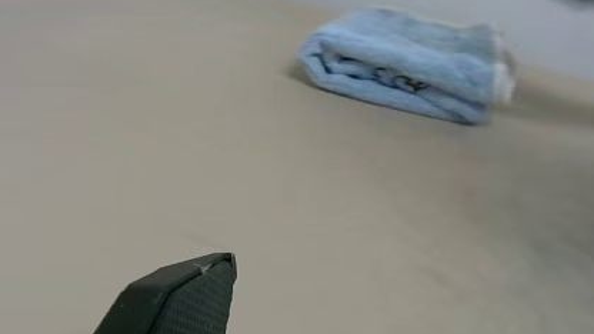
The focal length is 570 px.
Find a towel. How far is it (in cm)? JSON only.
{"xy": [383, 56], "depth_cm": 39.6}
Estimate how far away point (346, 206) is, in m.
0.267
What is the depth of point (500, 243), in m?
0.267
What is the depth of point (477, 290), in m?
0.232
